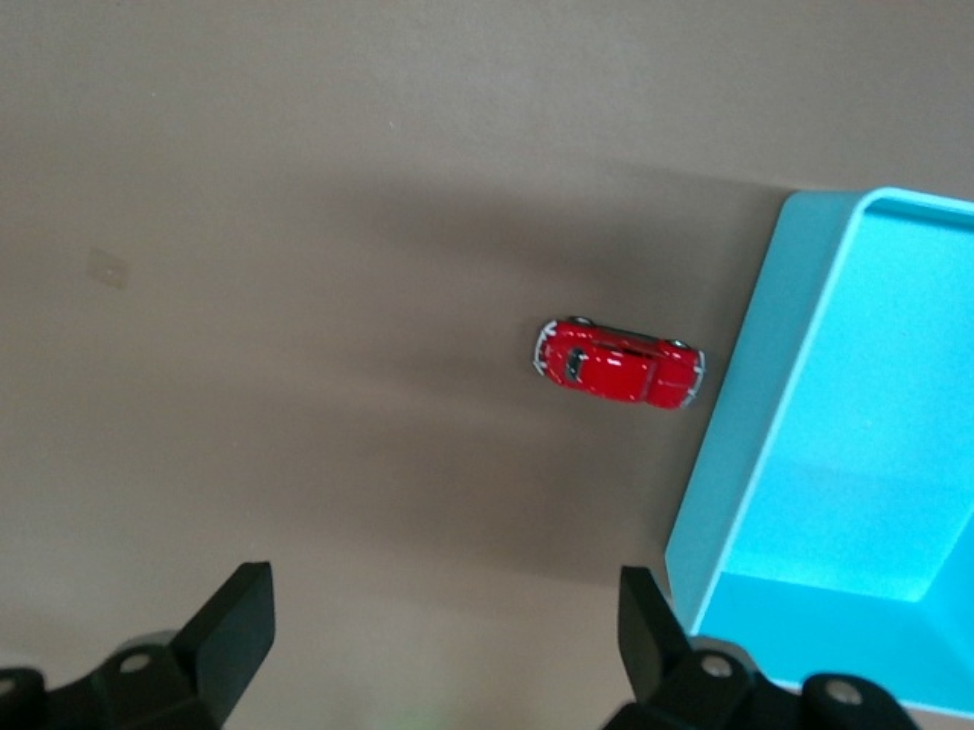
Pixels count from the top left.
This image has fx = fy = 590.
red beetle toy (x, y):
[617, 365]
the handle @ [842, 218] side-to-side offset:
not visible
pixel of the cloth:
not visible
